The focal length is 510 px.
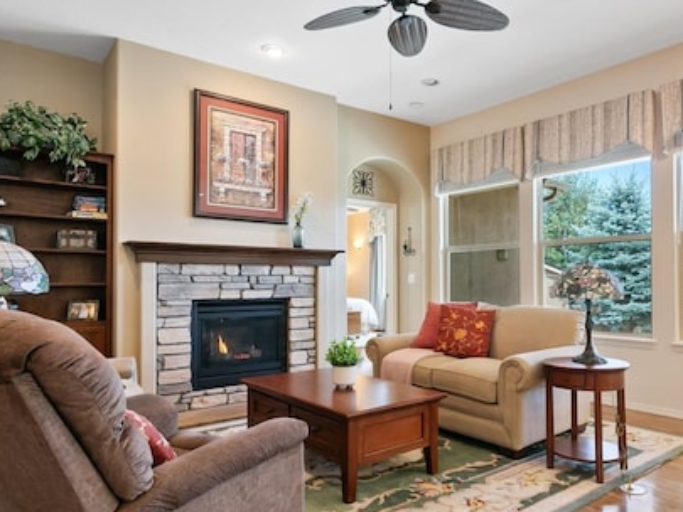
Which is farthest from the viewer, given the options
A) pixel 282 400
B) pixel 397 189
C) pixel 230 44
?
pixel 397 189

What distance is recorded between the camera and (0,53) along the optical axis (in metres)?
4.59

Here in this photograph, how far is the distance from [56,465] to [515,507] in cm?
195

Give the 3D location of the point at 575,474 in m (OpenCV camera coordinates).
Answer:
(1.32, 1.23, 2.66)

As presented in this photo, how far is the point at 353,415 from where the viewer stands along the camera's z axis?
2.42 m

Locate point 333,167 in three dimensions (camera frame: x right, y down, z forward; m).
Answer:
(-0.06, -0.88, 5.37)

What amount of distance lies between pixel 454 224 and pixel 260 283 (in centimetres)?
253

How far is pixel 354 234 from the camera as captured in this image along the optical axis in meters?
9.92

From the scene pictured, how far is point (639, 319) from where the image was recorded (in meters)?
4.14

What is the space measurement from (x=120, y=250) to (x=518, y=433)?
3.32 meters

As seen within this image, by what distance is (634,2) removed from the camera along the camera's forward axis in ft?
11.1

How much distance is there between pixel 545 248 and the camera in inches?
198

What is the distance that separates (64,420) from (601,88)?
15.7 feet

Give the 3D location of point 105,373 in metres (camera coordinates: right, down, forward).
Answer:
(-0.55, 0.28, 1.28)

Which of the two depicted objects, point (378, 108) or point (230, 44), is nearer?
point (230, 44)

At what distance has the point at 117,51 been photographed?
176 inches

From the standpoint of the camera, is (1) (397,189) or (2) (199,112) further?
(1) (397,189)

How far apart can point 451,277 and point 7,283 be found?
4760 mm

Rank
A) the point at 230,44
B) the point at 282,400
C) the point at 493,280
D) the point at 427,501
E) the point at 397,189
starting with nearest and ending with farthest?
the point at 427,501 → the point at 282,400 → the point at 230,44 → the point at 493,280 → the point at 397,189

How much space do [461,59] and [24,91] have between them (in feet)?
11.7

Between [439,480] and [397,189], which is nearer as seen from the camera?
[439,480]

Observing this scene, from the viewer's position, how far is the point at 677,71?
392 cm

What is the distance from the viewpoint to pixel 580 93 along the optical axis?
4.66 metres
